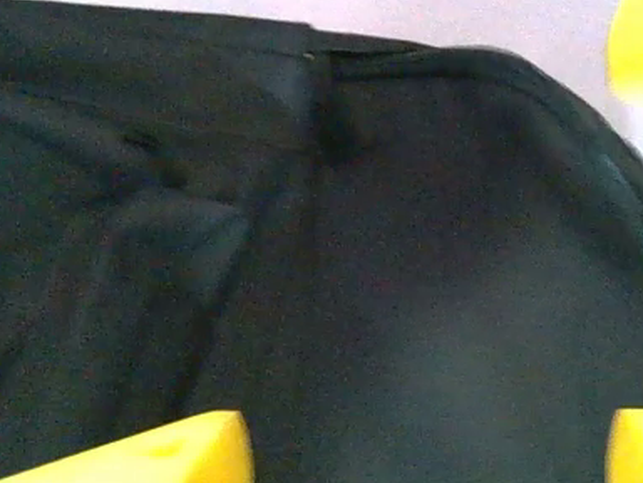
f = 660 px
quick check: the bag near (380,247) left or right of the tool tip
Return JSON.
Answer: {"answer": "left"}
